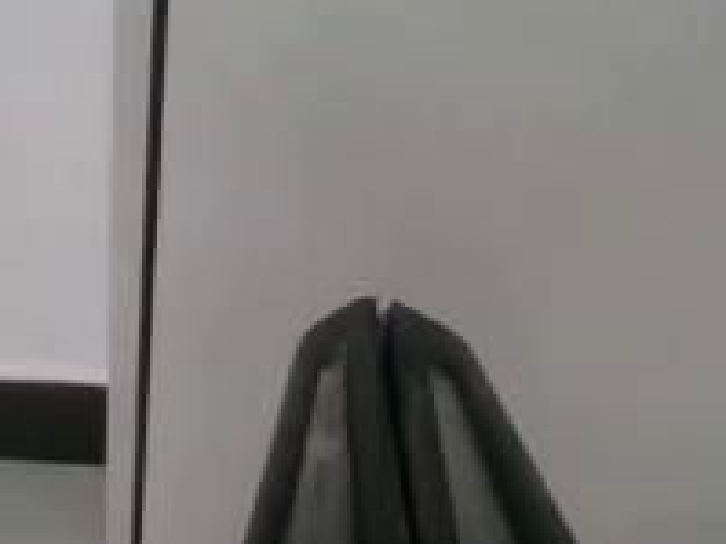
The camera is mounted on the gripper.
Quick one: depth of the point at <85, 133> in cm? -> about 60.5 centimetres
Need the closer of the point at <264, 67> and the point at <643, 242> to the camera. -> the point at <264, 67>
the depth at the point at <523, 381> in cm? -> about 35.7 centimetres
